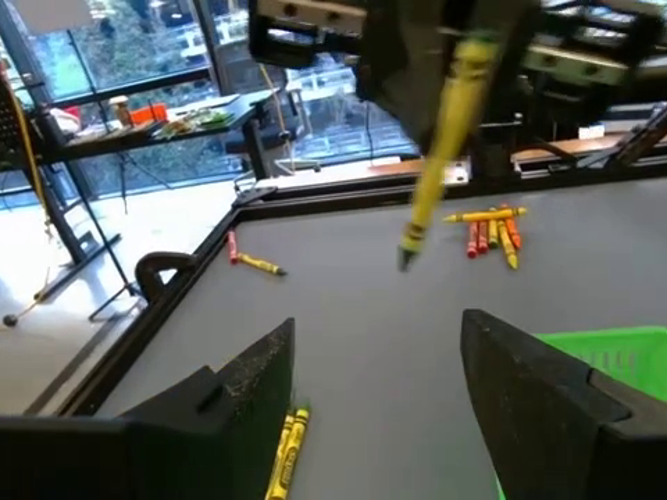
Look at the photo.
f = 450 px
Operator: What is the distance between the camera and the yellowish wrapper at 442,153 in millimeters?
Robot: 156 mm.
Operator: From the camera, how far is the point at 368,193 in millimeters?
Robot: 620 mm.
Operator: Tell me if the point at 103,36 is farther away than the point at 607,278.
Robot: Yes.
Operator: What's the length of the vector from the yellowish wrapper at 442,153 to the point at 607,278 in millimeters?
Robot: 319 mm.
